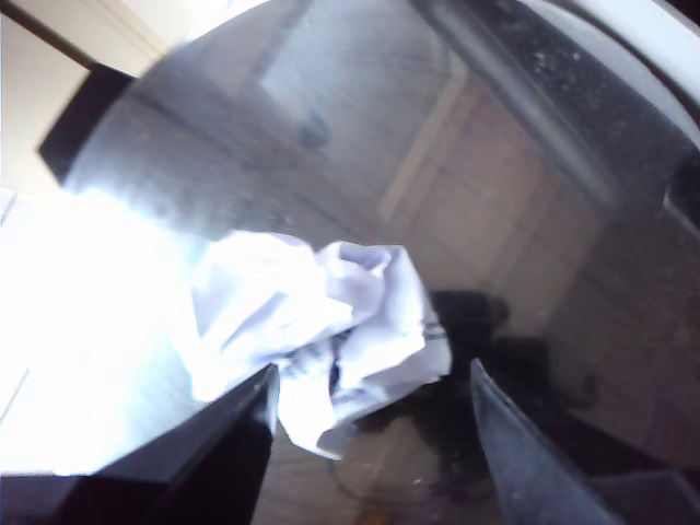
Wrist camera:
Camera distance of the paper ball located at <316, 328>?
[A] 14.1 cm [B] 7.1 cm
[A]
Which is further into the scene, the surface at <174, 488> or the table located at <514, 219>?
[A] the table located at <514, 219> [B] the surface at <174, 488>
[A]
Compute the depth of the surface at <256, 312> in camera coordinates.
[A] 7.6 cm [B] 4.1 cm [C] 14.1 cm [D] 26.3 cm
[C]
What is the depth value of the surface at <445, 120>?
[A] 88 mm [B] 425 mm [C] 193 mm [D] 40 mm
[C]
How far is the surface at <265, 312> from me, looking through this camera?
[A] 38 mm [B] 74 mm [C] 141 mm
[C]
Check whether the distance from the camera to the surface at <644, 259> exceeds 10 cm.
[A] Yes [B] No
[A]
